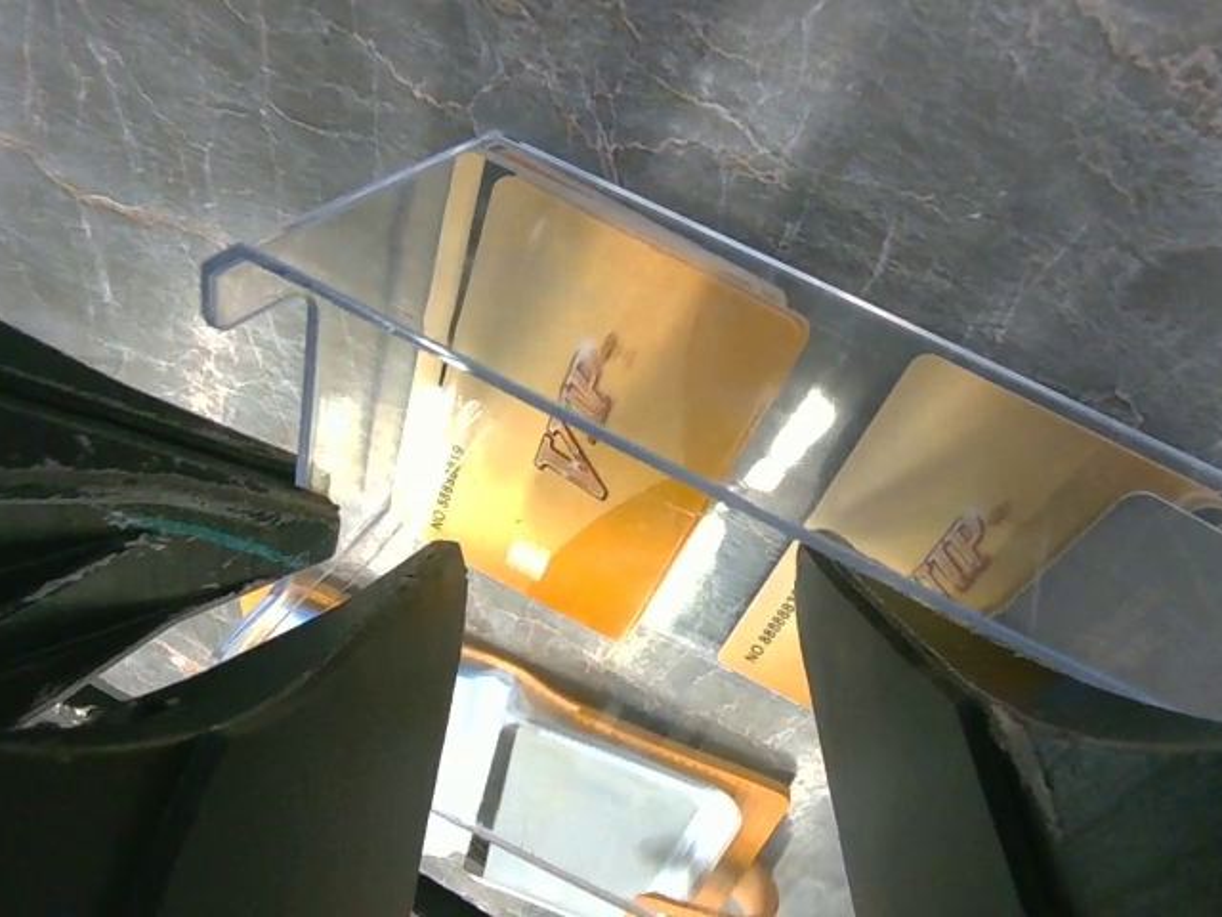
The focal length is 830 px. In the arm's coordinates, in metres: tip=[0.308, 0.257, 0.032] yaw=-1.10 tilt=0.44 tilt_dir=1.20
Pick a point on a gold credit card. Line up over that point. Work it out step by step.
Gold credit card: pixel (976, 478)
Going straight down, the gripper lands at: (660, 500)
Offset right in the image ~ 0.058 m
Offset up in the image ~ 0.014 m
Image right, in the arm's axes = (cos(yaw), sin(yaw)) = (cos(-1.10), sin(-1.10)) = (0.454, -0.891)
Image up, in the arm's axes = (-sin(yaw), cos(yaw)) = (0.891, 0.454)
Move = offset right * image right + offset up * image up = 0.058 * (0.454, -0.891) + 0.014 * (0.891, 0.454) = (0.039, -0.045) m
Target = tip + move = (0.308, 0.257) + (0.039, -0.045) = (0.347, 0.212) m
Length of the move = sqrt(0.039**2 + (-0.045)**2) = 0.060 m
Lined up before the move (within 0.02 m)? 0.060 >= 0.02, so no
